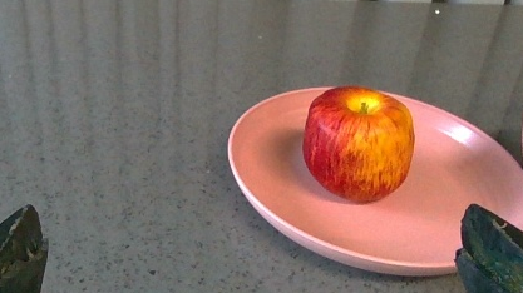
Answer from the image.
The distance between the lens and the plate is 30.6 centimetres.
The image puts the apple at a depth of 29.7 centimetres.
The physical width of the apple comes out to 6.7 centimetres.
